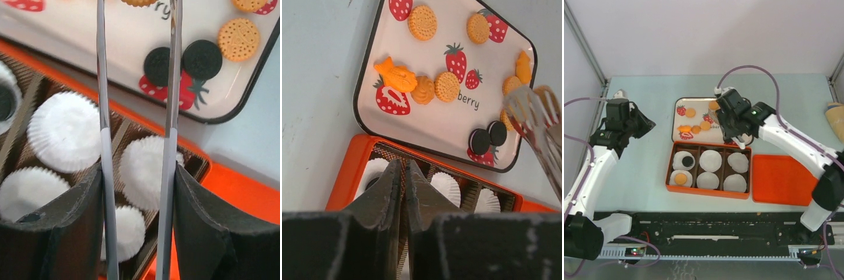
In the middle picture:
Question: Is the small round cookies at (422, 23) left or right of the gripper, and by how much (meters)? Tell me briefly.
Answer: About 0.027 metres to the right.

Question: What forward distance along the tool axis separates the fingertips from the small round cookies at (422, 23) (meters)? Tell me briefly.
Answer: About 0.280 metres along the axis.

